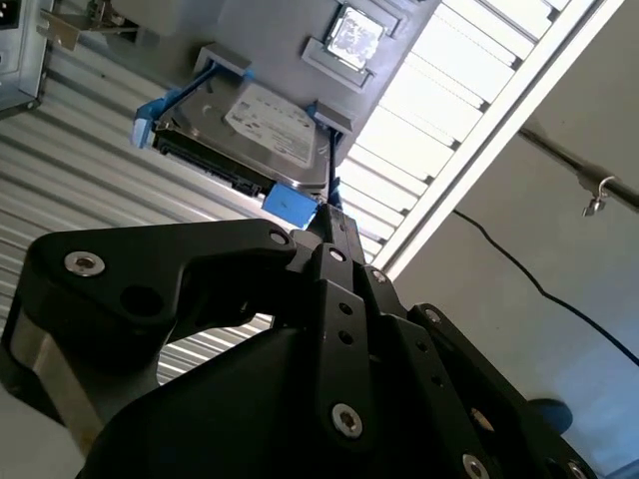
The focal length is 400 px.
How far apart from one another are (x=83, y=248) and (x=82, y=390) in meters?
0.025

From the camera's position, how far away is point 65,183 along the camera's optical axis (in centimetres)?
38.1

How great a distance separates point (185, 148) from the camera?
204 millimetres

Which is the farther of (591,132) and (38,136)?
(591,132)

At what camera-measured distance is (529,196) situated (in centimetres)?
124.8

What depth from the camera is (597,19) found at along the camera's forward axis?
30.4cm

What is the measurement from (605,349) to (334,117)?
5.983ft

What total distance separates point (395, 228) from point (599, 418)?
6.913 feet

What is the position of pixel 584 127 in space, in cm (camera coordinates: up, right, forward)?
(32.1, 76.6, 112.6)

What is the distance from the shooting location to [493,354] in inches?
64.51

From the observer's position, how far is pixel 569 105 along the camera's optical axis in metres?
1.094

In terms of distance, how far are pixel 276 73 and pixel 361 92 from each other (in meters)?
0.071

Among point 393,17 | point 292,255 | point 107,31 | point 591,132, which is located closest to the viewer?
point 292,255

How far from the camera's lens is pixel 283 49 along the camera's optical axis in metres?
0.311

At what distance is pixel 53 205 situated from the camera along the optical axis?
393 mm

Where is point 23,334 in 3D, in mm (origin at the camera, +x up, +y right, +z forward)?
(-17, -53, 71)

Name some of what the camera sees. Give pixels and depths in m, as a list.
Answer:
- small square processor chip [354, 35]: 0.296 m
- hard drive [269, 126]: 0.259 m

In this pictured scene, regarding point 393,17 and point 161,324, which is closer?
point 161,324
